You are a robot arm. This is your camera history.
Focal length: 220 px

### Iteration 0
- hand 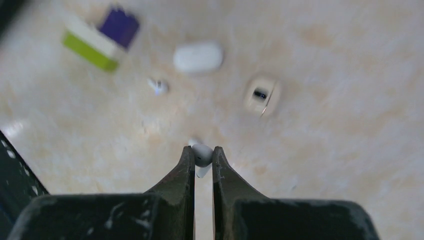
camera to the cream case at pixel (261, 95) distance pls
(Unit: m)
The depth is 0.288 meters.

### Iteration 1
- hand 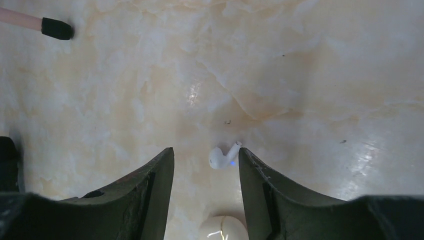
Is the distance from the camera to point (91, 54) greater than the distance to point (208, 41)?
Yes

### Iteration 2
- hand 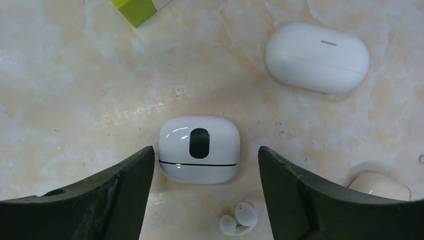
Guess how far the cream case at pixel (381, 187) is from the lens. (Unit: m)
Its depth is about 0.145 meters.
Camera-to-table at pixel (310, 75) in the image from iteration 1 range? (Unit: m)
Roughly 0.154 meters from the viewpoint.

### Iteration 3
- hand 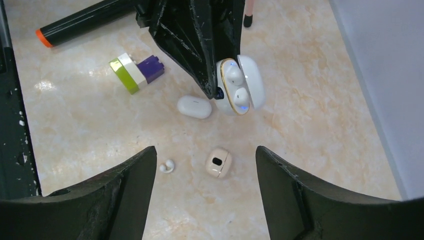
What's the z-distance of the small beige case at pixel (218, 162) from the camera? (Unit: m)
0.407 meters.
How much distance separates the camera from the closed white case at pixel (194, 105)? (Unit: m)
Around 0.415 meters.
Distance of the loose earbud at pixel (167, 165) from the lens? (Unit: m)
Estimated at 0.402 meters.
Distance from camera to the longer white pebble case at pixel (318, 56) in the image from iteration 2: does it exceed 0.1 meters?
Yes

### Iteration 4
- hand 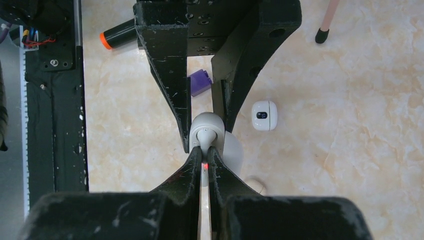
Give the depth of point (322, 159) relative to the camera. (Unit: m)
0.392 meters or so.
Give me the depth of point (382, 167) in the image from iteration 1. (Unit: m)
Close to 0.143 meters.
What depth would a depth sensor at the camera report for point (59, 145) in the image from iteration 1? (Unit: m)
Roughly 0.285 meters from the viewpoint.
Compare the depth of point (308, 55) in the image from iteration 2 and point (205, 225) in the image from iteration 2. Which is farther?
I'd go with point (205, 225) in the image from iteration 2.
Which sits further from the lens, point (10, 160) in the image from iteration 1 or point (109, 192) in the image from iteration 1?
Point (10, 160) in the image from iteration 1, it's more distant.
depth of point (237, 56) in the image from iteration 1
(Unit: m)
Around 0.173 meters.
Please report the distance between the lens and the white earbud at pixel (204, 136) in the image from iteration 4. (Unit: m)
The camera is 0.140 meters from the white earbud at pixel (204, 136) in the image from iteration 4.
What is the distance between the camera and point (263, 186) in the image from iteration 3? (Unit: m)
0.129 meters.
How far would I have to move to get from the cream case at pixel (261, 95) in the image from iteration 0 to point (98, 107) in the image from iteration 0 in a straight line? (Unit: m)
About 0.232 meters apart.
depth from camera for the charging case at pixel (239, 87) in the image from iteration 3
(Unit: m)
I'd say 0.190 meters.
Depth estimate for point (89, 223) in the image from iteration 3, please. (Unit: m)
Close to 0.066 meters.
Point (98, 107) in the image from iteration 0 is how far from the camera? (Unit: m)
Depth: 0.312 meters.
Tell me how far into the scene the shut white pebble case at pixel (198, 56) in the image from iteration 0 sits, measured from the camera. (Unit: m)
About 0.285 meters.
